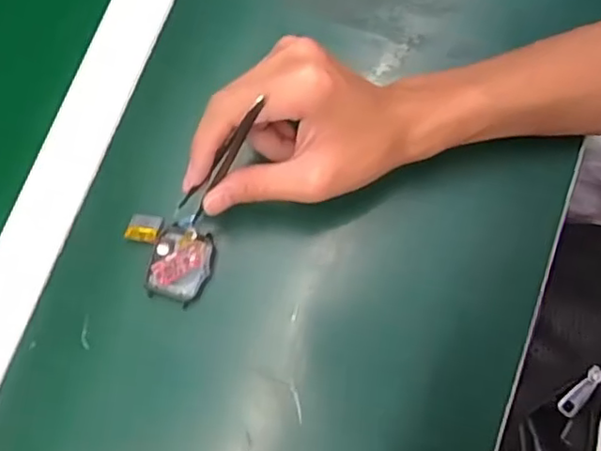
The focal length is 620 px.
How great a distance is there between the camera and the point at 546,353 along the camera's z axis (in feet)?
1.469

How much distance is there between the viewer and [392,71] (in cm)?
42.0

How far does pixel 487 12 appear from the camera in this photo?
0.429 meters

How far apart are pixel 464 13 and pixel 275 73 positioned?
0.604 feet

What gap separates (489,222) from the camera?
421 mm

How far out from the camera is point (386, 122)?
0.343m

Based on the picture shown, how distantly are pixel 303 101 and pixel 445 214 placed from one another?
16.1cm

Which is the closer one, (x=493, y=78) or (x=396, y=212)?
(x=493, y=78)

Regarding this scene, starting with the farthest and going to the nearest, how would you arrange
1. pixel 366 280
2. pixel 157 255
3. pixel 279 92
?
pixel 366 280, pixel 157 255, pixel 279 92

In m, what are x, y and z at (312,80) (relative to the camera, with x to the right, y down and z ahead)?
(0.006, -0.073, 0.312)

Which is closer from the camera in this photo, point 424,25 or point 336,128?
point 336,128

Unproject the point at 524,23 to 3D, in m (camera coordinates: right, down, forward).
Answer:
(0.153, -0.138, 0.423)

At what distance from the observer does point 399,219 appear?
0.434 metres

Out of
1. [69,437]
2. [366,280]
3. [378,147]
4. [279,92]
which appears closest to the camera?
[279,92]

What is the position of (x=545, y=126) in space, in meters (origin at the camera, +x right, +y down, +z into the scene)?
(0.152, -0.062, 0.386)

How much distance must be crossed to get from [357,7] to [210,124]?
6.69 inches

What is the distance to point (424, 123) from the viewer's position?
1.180 feet

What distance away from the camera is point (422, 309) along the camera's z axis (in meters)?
0.418

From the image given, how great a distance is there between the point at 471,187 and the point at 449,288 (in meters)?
0.071

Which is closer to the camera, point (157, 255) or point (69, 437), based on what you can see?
point (157, 255)

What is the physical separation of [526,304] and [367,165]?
0.152 m

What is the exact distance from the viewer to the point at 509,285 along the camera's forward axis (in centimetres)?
41.0

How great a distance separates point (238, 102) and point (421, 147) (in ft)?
0.378
